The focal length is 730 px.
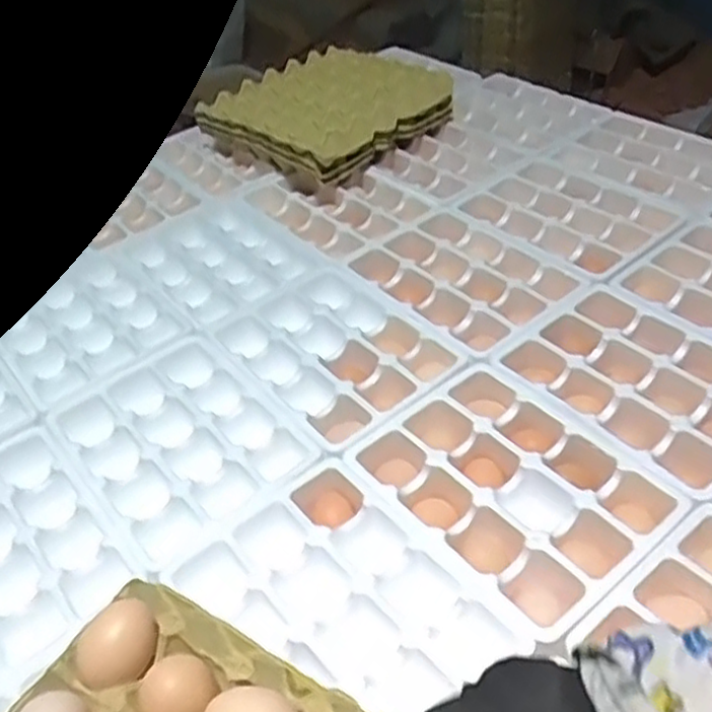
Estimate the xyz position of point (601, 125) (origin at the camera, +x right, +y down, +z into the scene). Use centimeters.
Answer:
(38.3, -35.9, 113.4)

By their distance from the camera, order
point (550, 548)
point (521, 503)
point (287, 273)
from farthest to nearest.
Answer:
point (287, 273) → point (521, 503) → point (550, 548)

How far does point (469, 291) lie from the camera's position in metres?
0.856

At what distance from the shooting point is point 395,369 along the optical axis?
749 millimetres

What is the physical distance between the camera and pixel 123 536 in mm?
629

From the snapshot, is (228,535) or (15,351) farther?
(15,351)

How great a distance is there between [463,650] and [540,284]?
0.464 m

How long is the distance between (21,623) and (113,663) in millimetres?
226

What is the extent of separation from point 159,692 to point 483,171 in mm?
870

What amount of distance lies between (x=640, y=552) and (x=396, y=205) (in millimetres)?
625

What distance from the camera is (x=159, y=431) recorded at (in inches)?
28.28

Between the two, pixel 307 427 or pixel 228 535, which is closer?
pixel 228 535

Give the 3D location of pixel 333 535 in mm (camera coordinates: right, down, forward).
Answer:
(-19, 147, 599)

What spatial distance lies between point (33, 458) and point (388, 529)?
360mm

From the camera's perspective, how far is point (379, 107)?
3.633 ft

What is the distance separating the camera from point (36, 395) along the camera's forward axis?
30.44 inches

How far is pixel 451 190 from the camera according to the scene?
1.033 m

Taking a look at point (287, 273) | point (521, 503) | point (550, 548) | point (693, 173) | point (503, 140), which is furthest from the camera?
point (503, 140)

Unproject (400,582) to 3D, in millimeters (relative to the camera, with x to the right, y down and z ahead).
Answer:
(34, 177, 568)

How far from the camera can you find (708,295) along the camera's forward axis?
0.788m

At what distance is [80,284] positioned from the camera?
93.6cm

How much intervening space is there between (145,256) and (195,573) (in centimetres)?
52.0

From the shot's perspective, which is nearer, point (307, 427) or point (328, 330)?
point (307, 427)
